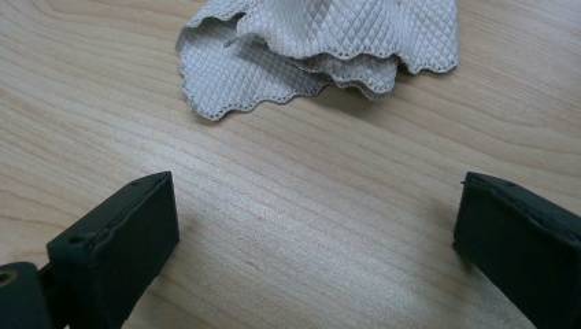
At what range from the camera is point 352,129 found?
115 mm

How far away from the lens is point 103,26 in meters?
0.143

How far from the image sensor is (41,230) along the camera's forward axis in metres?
0.098

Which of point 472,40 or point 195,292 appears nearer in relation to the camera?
point 195,292

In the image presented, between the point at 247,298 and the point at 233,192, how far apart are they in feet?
0.112

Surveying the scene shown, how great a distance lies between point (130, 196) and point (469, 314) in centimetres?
9.7

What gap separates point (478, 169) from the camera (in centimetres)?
10.6

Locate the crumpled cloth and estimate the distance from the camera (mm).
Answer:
(322, 47), 104 mm

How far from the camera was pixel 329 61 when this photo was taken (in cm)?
10.6

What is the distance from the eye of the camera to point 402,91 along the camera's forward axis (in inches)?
4.84

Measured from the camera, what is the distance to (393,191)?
10.3cm

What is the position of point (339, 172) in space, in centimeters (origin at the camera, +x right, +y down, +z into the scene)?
(1.8, 0.3, 10.6)

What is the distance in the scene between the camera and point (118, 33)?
0.141m

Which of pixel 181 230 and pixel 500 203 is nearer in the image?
pixel 500 203

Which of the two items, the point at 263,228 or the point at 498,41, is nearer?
the point at 263,228

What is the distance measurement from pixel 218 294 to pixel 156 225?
31 millimetres

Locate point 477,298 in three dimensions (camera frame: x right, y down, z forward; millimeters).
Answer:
(55, 40, 87)

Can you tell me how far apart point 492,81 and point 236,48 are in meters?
0.111
